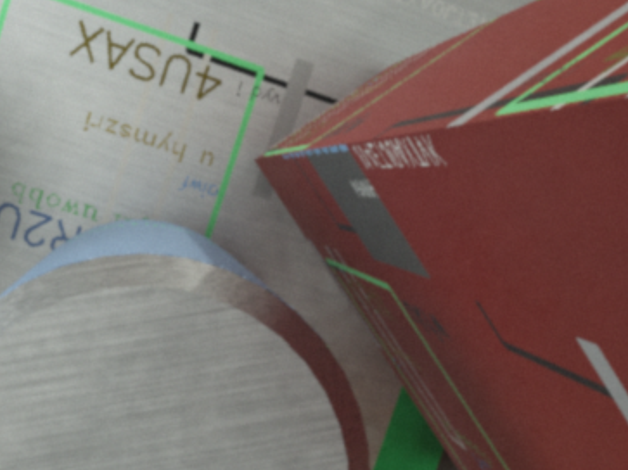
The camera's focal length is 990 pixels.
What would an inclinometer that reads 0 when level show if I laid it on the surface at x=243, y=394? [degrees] 0°
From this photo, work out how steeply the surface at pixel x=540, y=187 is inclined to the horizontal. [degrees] 90°
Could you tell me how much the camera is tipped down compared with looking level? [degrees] 79°
